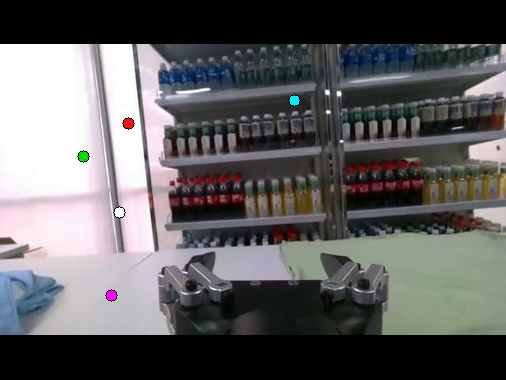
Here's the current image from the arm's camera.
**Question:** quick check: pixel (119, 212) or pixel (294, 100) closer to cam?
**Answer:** pixel (294, 100)

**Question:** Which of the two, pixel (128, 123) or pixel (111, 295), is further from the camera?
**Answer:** pixel (128, 123)

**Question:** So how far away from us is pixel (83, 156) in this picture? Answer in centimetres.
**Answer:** ~210 centimetres

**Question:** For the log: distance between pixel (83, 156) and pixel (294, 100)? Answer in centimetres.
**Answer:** ~174 centimetres

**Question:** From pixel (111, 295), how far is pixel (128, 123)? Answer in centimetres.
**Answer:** ~186 centimetres

